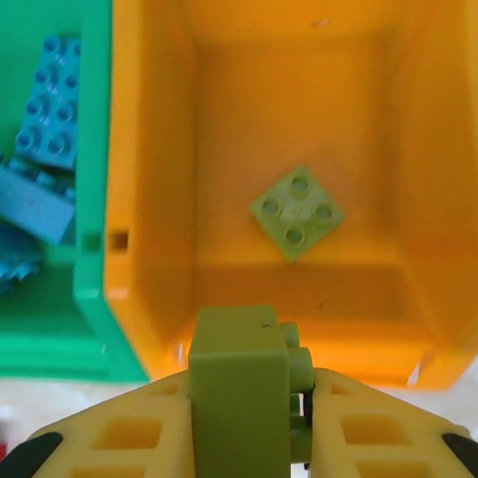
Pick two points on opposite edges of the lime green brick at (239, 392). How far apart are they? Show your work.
Actual size ~ 1.9 cm
Opposite edges: (189, 392), (290, 392)
Apparent size = 290 - 189 = 101 px
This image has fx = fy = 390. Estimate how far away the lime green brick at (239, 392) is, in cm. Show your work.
Distance = focal length * actual size / apparent size = 390 * 1.9 / 101 = 7.3 cm
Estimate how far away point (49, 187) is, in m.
0.17
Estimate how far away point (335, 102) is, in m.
0.19
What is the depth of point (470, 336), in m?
0.13
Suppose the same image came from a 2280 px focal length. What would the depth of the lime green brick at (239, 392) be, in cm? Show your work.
Distance = focal length * actual size / apparent size = 2280 * 1.9 / 101 = 42.9 cm
